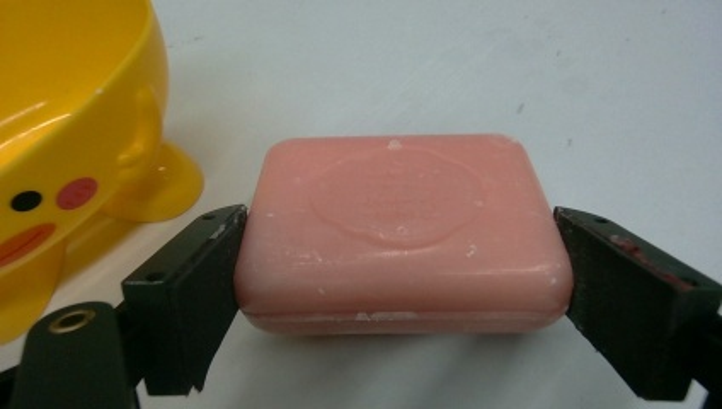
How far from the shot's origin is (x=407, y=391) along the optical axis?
0.101 meters

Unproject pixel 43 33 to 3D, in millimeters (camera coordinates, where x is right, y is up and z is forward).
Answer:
(-99, 54, 115)

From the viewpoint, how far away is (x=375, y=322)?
79 millimetres

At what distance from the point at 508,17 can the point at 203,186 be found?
15.2cm

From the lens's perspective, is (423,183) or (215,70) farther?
(215,70)

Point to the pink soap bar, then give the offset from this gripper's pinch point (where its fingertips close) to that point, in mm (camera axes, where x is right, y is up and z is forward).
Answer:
(401, 230), offset (-1, 2, -33)

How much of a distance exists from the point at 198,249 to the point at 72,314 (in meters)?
0.022

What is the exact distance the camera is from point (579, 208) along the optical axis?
122mm

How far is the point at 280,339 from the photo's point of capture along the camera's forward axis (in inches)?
4.35

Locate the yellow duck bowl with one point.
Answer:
[68, 154]

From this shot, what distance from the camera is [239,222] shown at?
0.085 metres

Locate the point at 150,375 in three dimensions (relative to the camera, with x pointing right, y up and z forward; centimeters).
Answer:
(-3.8, -3.1, 6.6)

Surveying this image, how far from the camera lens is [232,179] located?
13.9 centimetres

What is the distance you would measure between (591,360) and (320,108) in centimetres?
12.6

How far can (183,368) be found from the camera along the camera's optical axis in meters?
0.065

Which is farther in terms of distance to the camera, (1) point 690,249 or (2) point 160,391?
(1) point 690,249

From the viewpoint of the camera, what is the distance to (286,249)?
0.080m

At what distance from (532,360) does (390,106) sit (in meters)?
0.102

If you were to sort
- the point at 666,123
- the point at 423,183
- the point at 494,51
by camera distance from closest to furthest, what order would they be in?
the point at 423,183 < the point at 666,123 < the point at 494,51
